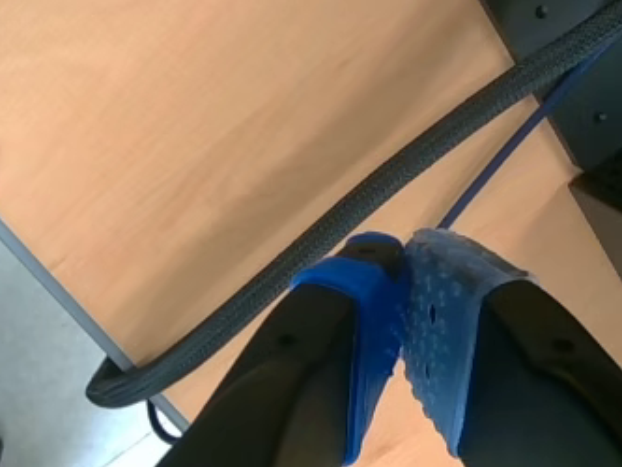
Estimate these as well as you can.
The estimated distance from the surface at (615, 155) to the surface at (70, 430) is 1.073 metres.
The depth of the surface at (342, 141) is 0.352 metres.
In camera coordinates, the surface at (615, 155) has a depth of 0.365 metres.
Comparing how far the surface at (594, 325) and the surface at (70, 430) are from the camera, the farther is the surface at (70, 430).
Measured from the camera, the surface at (441, 113) is 0.354 metres away.
The scene depth at the surface at (402, 51) is 0.343 metres.
